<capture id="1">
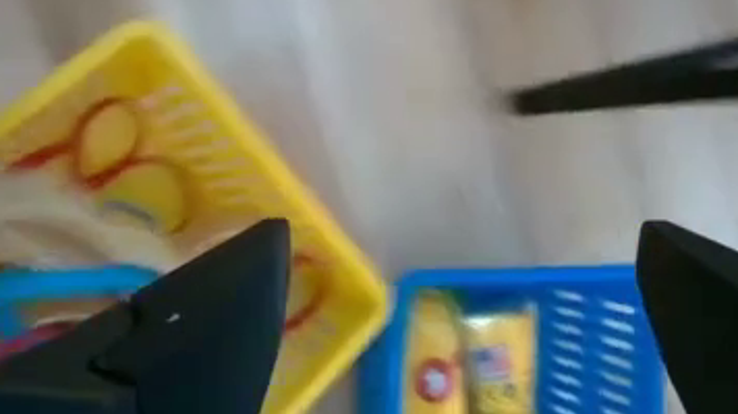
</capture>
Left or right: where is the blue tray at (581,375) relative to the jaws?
right

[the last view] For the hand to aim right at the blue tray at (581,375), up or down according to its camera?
down

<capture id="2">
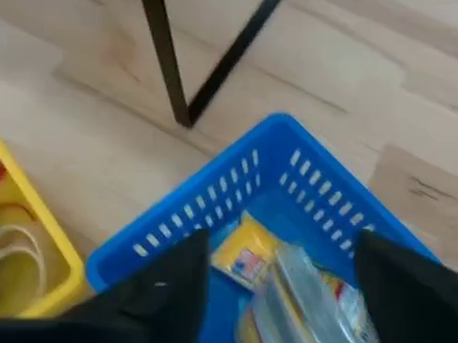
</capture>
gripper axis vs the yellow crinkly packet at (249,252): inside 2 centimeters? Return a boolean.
false

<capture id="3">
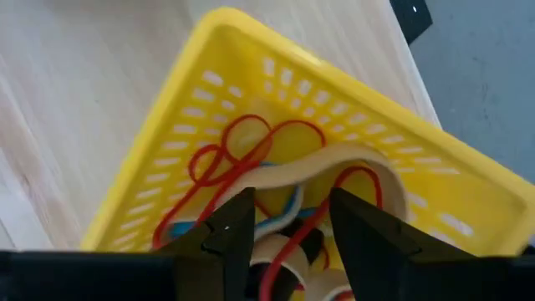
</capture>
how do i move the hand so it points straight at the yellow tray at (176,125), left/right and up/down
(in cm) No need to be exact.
4 centimeters left, then 3 centimeters up

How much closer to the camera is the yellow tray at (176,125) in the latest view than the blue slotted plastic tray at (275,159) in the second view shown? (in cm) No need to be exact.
10 centimeters

